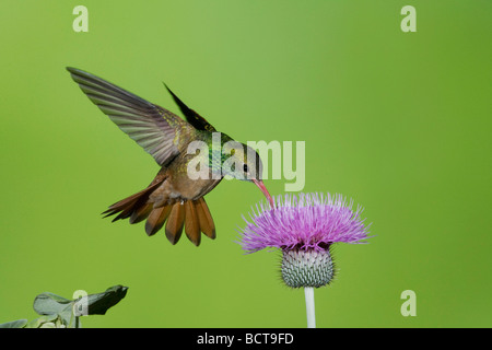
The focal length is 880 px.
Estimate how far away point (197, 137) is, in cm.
41.7
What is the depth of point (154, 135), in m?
0.42
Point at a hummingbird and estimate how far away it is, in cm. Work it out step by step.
Position in the image: (172, 159)
Edges: (69, 67), (213, 237)
Size in pixels = sqrt((213 - 69)^2 + (237 - 67)^2) = 223 px
Actual size ≈ 10.6 cm
Distance = focal length * actual size / size in pixels = 880 * 10.6 / 223 = 41.8 cm
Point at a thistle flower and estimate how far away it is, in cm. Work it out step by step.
Position in the image: (304, 236)
Edges: (239, 243), (367, 228)
Size in pixels = sqrt((367 - 239)^2 + (243 - 228)^2) = 129 px
Actual size ≈ 5.7 cm
Distance = focal length * actual size / size in pixels = 880 * 5.7 / 129 = 38.9 cm
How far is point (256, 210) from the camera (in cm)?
40.1
